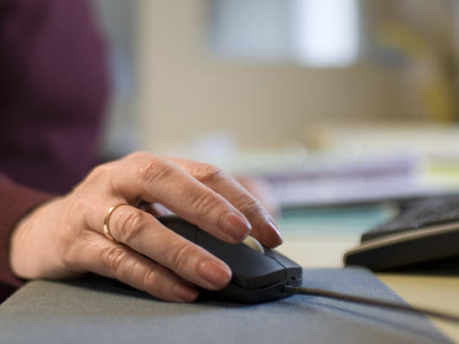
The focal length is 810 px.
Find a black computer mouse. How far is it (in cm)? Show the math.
Pixel: (244, 266)
Opposite edges: (160, 219), (289, 294)
Apparent span = √((289 − 160)² + (294 − 219)²) = 149 px
True span ≈ 7.9 cm
Depth = focal length × true span ÷ apparent span = 810 × 7.9 ÷ 149 = 42.9 cm
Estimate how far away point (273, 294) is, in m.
0.422
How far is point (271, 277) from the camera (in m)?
0.420
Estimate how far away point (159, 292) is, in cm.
42.6
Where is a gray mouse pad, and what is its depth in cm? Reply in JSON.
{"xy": [200, 331], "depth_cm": 36.7}
